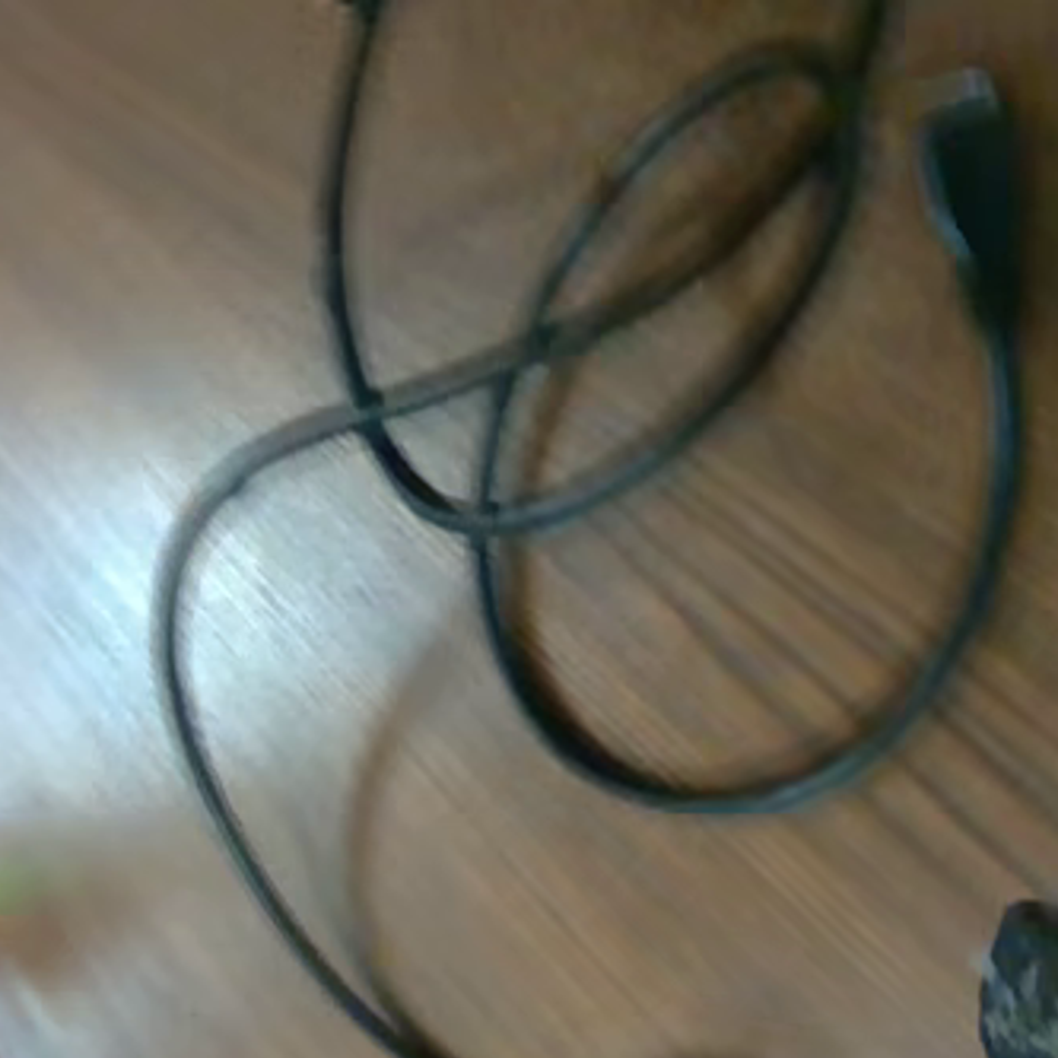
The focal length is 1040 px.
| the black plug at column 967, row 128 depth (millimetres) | 186 |
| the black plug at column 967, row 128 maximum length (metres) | 0.045 |
